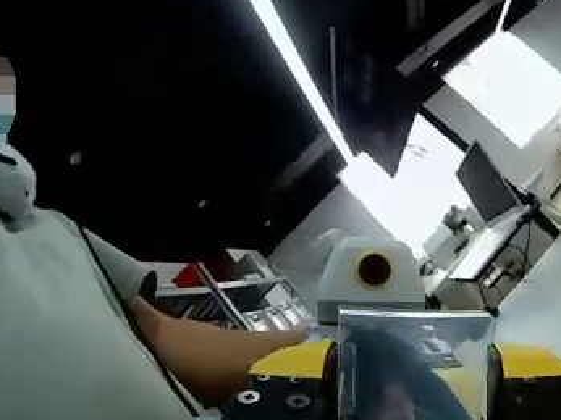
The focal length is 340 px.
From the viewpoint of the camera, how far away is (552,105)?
346.8 centimetres

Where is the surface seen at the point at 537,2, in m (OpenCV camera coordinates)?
(3.846, -3.485, 3.578)

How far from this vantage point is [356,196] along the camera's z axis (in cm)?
456.1

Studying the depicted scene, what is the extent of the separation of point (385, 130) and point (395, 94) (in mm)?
208

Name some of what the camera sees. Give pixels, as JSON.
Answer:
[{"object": "person", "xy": [4, 349]}]

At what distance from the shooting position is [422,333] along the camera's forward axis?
0.313 ft

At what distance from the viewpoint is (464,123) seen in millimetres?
4100

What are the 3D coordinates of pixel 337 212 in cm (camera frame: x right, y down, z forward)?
(78.4, 3.3, 467.7)

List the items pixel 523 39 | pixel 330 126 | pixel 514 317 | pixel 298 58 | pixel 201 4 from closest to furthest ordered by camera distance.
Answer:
pixel 514 317 < pixel 201 4 < pixel 298 58 < pixel 330 126 < pixel 523 39

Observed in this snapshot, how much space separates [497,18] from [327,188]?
11.925 ft

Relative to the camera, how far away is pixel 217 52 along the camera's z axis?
228.4 centimetres

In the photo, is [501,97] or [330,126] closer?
[330,126]

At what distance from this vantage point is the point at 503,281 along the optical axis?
2217mm

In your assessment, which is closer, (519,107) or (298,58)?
(298,58)

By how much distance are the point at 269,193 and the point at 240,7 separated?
229.9 cm

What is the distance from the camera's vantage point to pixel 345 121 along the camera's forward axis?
1.286 m

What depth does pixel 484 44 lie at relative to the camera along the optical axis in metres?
4.028

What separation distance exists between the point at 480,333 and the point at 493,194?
37.55 inches
